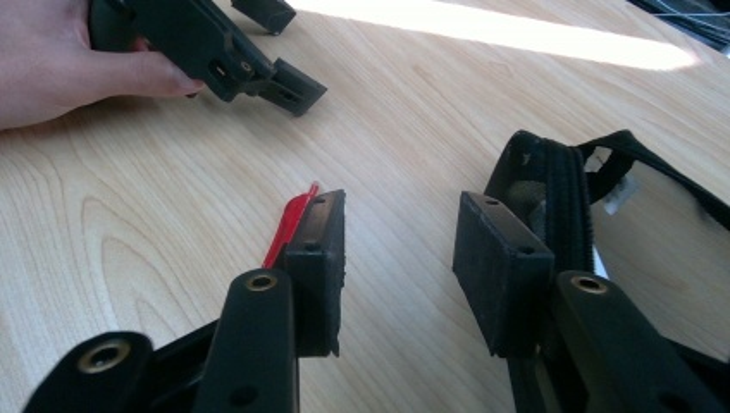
### Which is at a greater distance from the camera, pixel [687, 138] or the black fabric pouch at [560, 195]?
Pixel [687, 138] is further.

### Quick one: depth of pixel [641, 167]?
Approximately 24.7 cm.

### Which is at less depth: pixel [305, 322] or pixel [252, 55]?
The nearer one is pixel [305, 322].

### Find the distance between pixel [42, 31] and the camera.
It's roughly 17.7 cm from the lens.

